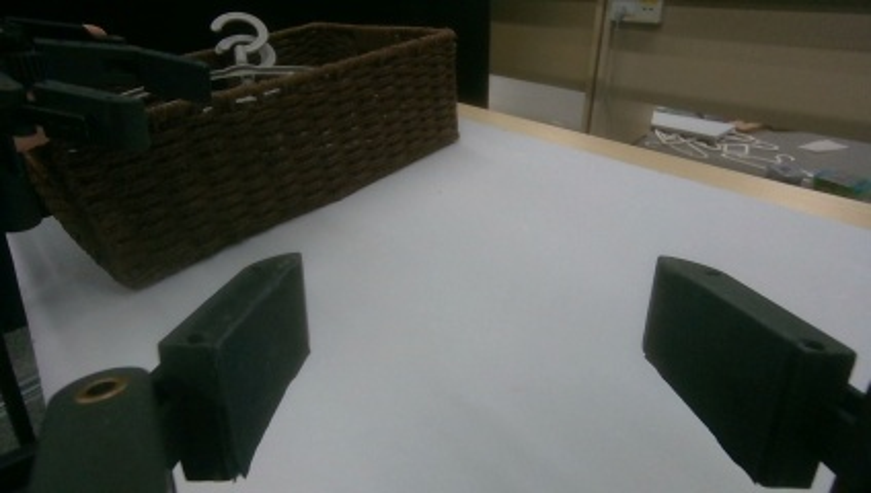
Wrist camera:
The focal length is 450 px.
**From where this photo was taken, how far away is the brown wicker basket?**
42.9 centimeters

